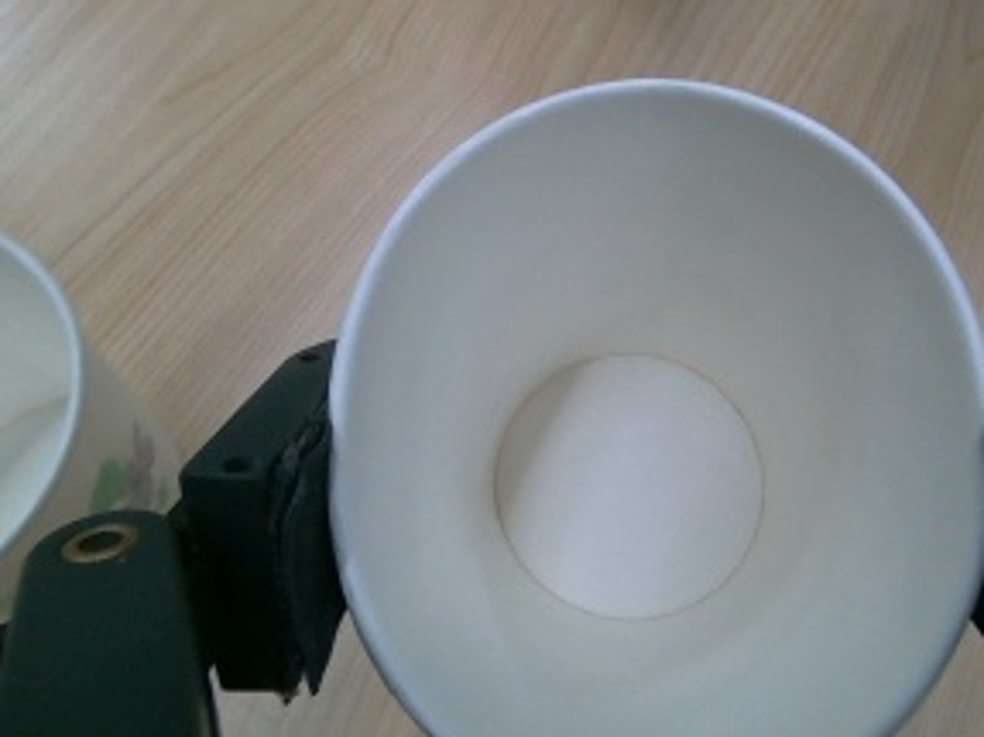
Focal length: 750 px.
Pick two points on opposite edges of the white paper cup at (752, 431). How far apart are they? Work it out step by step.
True size: about 7.0 cm
Opposite edges: (334, 431), (982, 431)
Size in the image = 982 - 334 = 648 px
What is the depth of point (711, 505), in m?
0.130
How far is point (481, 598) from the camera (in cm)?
9.7
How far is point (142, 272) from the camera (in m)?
0.211
